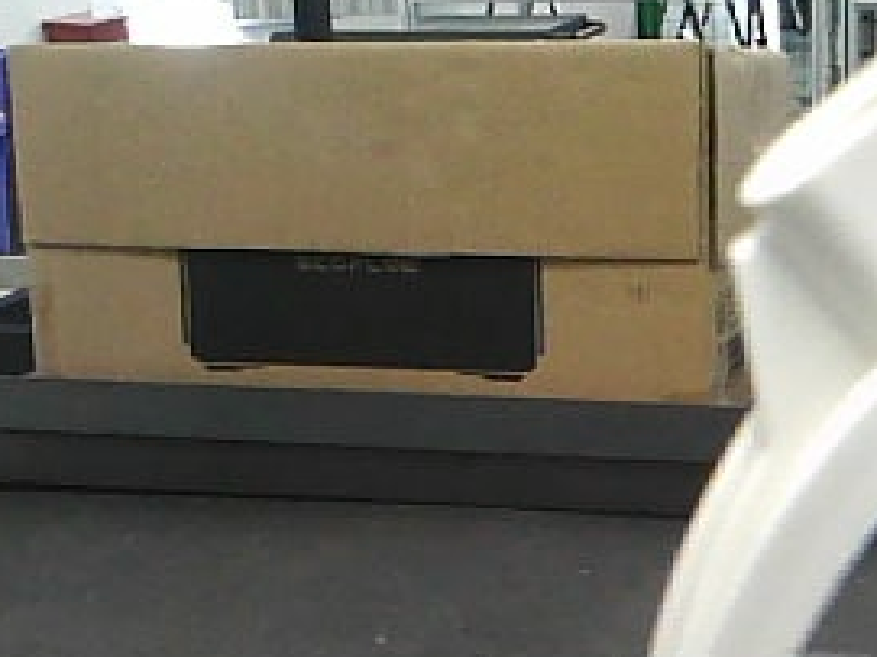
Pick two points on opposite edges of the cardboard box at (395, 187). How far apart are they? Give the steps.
True size ≈ 21.7 cm
Opposite edges: (388, 386), (401, 43)
Size in pixels = √((401 − 388)² + (386 − 43)²) = 343 px
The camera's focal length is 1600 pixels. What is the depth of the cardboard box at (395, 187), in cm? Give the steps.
Depth = focal length × true size ÷ size in pixels = 1600 × 21.7 ÷ 343 = 101.2 cm
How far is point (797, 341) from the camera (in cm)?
9.1
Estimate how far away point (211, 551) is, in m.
0.975
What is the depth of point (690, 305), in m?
0.973
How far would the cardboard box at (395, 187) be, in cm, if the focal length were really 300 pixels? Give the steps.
Depth = focal length × true size ÷ size in pixels = 300 × 21.7 ÷ 343 = 19.0 cm
